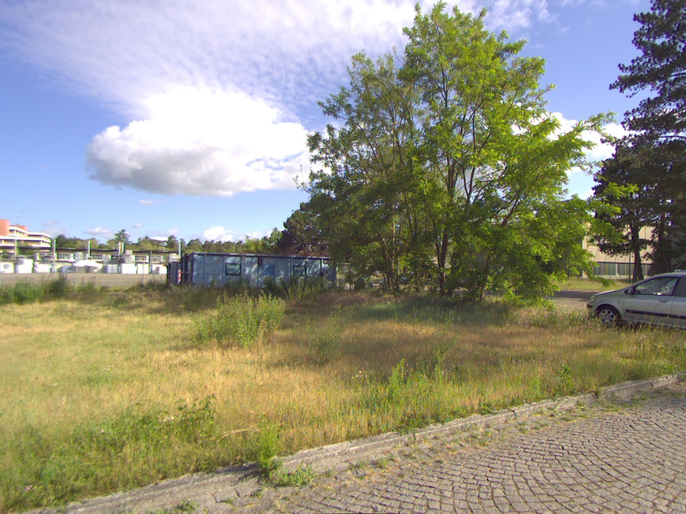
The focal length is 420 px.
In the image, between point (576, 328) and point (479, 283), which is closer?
point (576, 328)

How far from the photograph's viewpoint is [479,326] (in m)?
9.82

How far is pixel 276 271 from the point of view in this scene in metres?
18.9

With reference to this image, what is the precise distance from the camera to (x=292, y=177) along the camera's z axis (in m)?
20.3

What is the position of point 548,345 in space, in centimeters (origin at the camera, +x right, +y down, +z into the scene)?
(398, 165, 796)

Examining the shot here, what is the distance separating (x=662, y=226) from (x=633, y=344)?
1868 inches

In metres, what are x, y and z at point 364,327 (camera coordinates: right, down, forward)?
(0.49, 1.54, 9.49)

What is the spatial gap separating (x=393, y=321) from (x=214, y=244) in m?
11.7

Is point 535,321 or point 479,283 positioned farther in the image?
point 479,283

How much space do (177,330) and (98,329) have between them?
1.74 metres

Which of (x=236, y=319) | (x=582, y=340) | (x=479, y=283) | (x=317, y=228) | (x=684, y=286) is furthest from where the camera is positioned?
(x=317, y=228)

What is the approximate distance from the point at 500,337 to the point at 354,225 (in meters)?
6.83

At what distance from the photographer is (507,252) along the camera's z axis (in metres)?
11.1

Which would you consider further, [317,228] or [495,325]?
[317,228]

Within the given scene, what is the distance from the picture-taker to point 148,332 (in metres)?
9.05

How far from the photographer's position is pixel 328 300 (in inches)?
569

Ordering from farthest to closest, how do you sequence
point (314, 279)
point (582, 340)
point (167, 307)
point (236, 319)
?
point (314, 279) → point (167, 307) → point (582, 340) → point (236, 319)

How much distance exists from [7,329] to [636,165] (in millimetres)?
30377

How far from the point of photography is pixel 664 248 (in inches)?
1743

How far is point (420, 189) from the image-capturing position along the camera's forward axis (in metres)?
11.1

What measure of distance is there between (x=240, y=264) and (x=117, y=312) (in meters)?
7.01

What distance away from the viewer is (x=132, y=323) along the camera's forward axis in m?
10.4

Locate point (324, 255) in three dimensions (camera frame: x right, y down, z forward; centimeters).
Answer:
(-85, -6, 1992)
